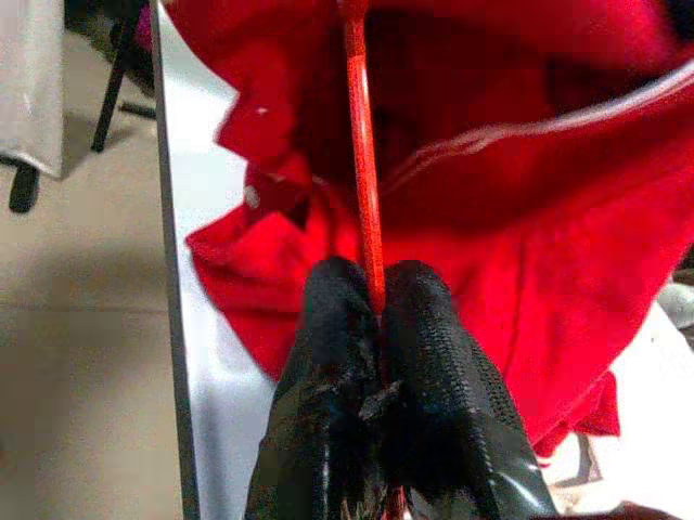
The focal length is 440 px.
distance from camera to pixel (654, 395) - 12.7 inches
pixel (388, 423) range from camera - 2.4 inches
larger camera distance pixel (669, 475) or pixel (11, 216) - pixel (11, 216)
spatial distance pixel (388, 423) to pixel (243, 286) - 6.3 inches
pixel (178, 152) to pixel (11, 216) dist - 32.1 inches
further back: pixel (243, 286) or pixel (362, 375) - pixel (243, 286)
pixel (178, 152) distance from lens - 10.3 inches
